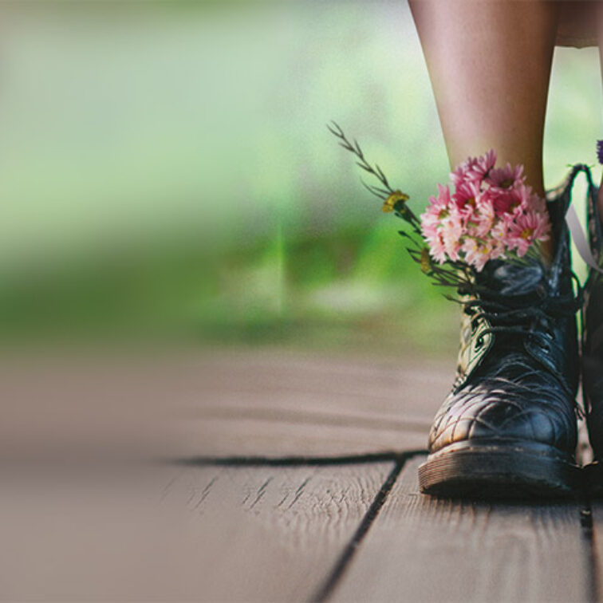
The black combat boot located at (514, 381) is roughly 3.9 inches across.
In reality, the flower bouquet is 3.9 inches wide.
